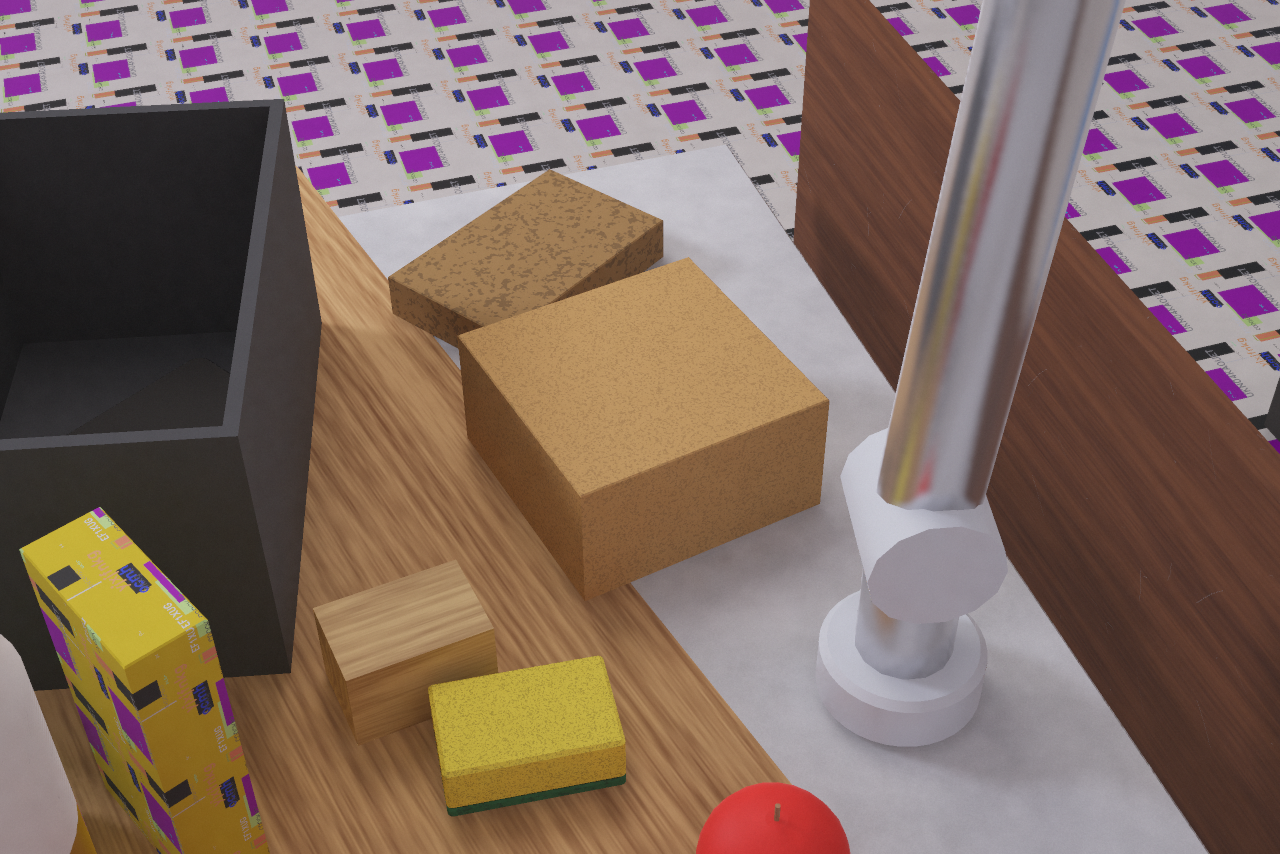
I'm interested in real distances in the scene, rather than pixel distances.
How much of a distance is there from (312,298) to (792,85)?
200.5 cm

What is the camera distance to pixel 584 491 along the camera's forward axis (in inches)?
34.50

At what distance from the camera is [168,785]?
727mm

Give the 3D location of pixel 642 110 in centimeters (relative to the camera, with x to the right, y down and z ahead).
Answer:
(0.4, -54.5, 289.3)

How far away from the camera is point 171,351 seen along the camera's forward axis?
3.570 feet

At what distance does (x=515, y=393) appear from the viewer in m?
0.94

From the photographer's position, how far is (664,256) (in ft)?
3.83

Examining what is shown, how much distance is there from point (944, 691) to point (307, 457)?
15.98 inches

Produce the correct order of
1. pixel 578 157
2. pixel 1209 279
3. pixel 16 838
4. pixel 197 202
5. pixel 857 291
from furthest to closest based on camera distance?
pixel 578 157, pixel 1209 279, pixel 857 291, pixel 197 202, pixel 16 838

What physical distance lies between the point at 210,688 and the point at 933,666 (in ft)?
1.16

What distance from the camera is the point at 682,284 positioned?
1.01m

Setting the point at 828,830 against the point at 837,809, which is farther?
the point at 837,809

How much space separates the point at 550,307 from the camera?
3.256ft

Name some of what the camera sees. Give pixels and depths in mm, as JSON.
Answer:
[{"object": "block", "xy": [403, 647], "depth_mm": 838}]

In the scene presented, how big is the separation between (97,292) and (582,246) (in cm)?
31.4

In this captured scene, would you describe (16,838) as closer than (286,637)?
Yes

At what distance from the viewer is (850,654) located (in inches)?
33.64

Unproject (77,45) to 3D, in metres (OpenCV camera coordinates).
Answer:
(-1.028, -0.697, 3.070)
